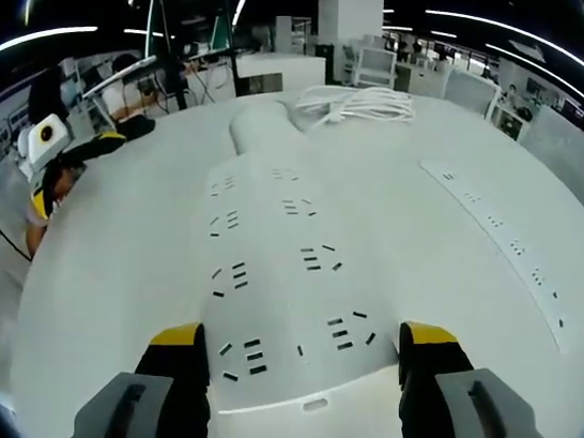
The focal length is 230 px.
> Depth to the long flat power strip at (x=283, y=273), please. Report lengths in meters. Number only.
0.112
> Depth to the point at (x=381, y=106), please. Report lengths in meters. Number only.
0.341
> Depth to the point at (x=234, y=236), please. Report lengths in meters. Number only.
0.134
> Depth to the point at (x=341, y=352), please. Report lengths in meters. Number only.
0.081
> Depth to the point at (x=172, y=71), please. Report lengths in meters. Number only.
0.637
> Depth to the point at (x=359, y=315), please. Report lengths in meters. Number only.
0.096
